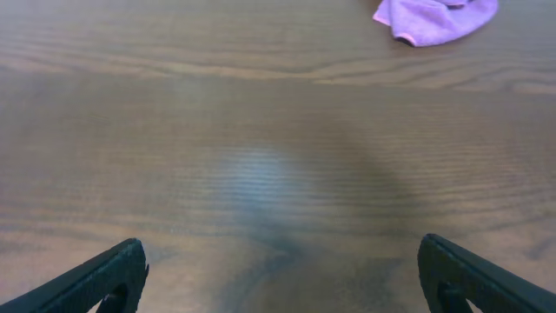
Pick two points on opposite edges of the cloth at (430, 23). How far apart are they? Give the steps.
Actual size ≈ 13.5 cm
Edges: (382, 23), (486, 23)
Size in pixels = 486 − 382 = 104 px
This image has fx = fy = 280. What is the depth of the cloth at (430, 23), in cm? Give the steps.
Distance from the camera = focal length × actual size ÷ size in pixels = 280 × 13.5 ÷ 104 = 36.3 cm
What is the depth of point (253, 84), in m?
0.290
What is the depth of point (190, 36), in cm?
33.3
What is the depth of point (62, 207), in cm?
20.5
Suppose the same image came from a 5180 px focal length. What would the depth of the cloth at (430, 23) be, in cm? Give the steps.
Distance from the camera = focal length × actual size ÷ size in pixels = 5180 × 13.5 ÷ 104 = 672.4 cm
